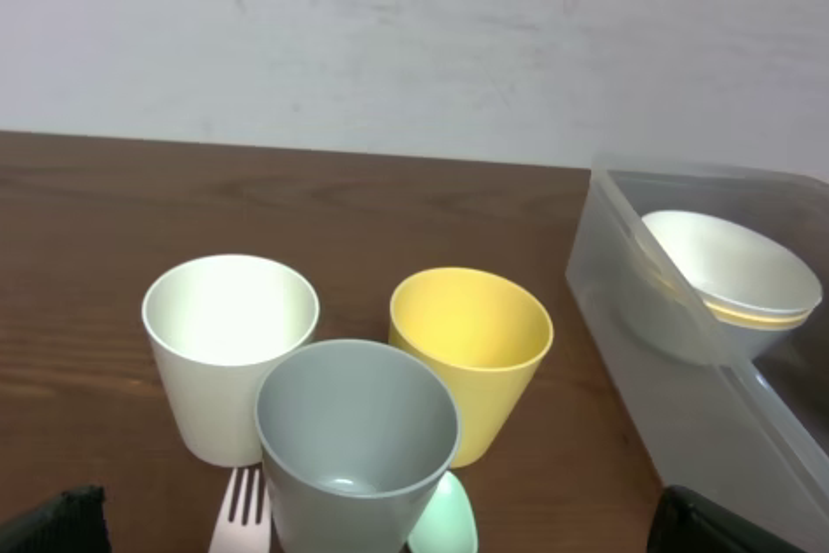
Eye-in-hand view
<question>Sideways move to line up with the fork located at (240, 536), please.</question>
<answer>To be in line with the fork located at (240, 536), the fingertips should slide 5.8 cm to the left.</answer>
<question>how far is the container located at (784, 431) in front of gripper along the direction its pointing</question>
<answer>The gripper's remaining advance to be level with the container located at (784, 431) is 10.2 cm.</answer>
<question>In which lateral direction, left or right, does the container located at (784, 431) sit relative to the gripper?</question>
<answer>Relative to the gripper, the container located at (784, 431) is on the right.</answer>
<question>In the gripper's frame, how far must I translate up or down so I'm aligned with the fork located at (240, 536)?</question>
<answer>For the arm to point straight at the fork located at (240, 536), its up/down shift in gripper coordinates is 12.6 cm down.</answer>
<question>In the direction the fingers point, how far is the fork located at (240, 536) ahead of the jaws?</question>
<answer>Measured along the approach axis, the fingertips are short of the fork located at (240, 536) by 11.2 cm.</answer>
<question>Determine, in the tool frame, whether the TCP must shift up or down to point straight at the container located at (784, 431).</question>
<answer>To aim directly at the container located at (784, 431), the end effector must shift, in its own frame, down.</answer>
